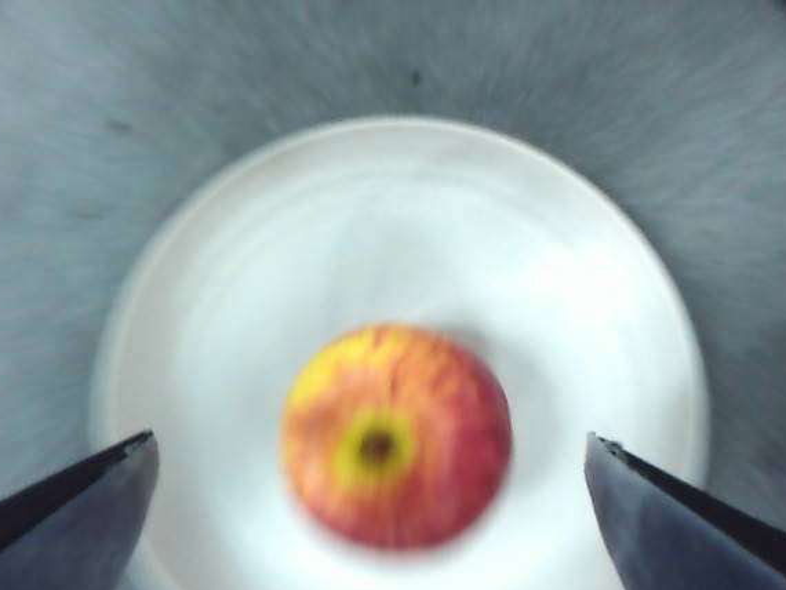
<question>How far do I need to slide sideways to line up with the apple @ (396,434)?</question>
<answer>right by 0.3 centimetres</answer>
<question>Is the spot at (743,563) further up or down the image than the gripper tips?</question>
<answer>down</answer>
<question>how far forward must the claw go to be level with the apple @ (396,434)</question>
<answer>2.9 centimetres</answer>
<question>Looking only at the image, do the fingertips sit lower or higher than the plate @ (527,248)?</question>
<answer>lower</answer>
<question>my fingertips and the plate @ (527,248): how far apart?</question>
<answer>11.9 centimetres</answer>
